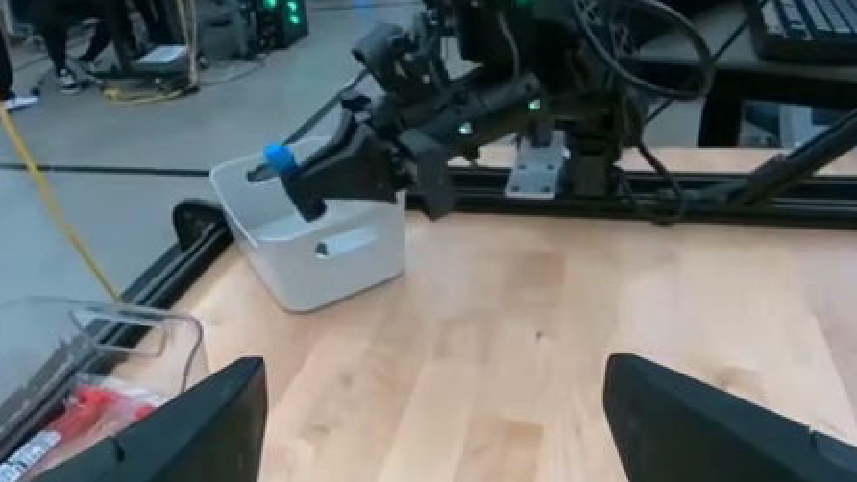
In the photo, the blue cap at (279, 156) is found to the left of the gripper.
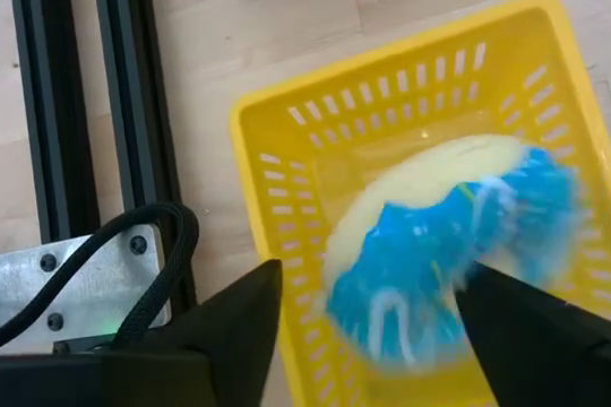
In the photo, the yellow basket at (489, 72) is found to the right of the gripper.
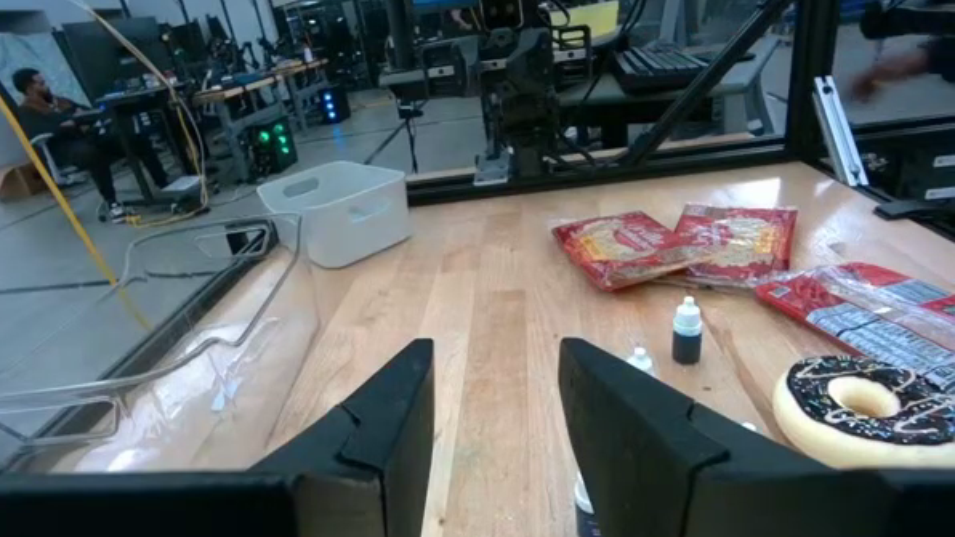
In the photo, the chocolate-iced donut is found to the right of the gripper.
